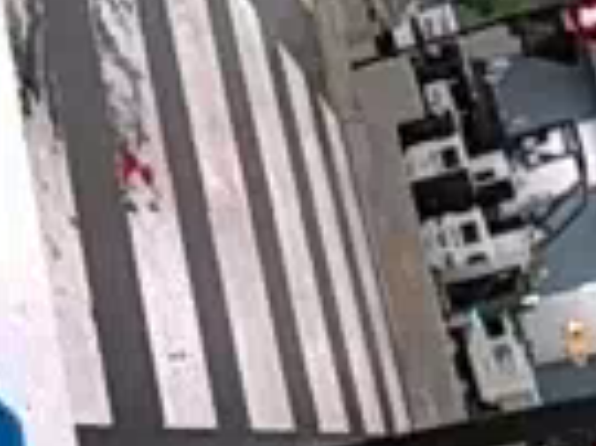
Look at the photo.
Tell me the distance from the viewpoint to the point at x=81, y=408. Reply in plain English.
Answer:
In this image, the depth of the point at x=81, y=408 is roughly 81.4 inches.
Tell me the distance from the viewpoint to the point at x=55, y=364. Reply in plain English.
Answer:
In this image, the depth of the point at x=55, y=364 is roughly 18.4 inches.
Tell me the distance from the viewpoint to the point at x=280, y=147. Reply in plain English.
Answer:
In this image, the depth of the point at x=280, y=147 is roughly 183.6 inches.
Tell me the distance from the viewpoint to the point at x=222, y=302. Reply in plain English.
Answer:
In this image, the depth of the point at x=222, y=302 is roughly 126.1 inches.
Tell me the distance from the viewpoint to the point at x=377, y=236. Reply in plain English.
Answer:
In this image, the depth of the point at x=377, y=236 is roughly 277.9 inches.
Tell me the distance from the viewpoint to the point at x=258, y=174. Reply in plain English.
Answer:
In this image, the depth of the point at x=258, y=174 is roughly 159.5 inches.
